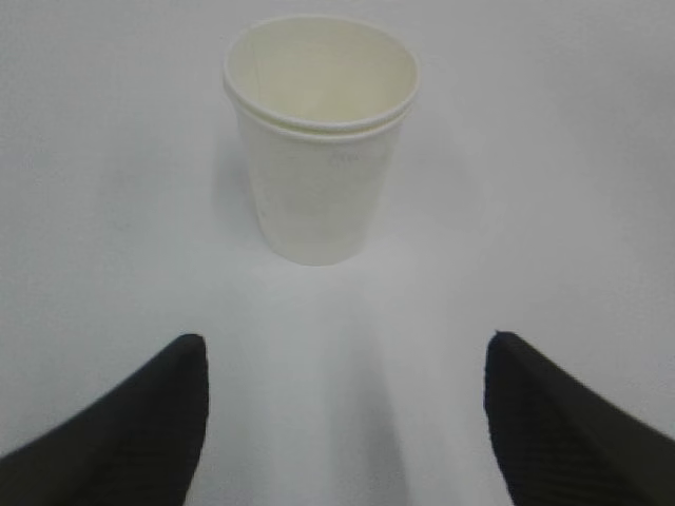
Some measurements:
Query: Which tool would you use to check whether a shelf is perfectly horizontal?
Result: A spirit level
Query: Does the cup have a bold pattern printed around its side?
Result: No, the side of the cup looks plain, without any bold pattern.
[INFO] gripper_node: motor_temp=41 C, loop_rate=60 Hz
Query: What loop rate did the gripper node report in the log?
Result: The gripper node reported a loop rate of 60 Hz.
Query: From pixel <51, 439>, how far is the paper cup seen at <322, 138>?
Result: It's about 11.8 cm.
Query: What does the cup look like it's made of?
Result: It looks like it's made of paper.
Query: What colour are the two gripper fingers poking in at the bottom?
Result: They are black.
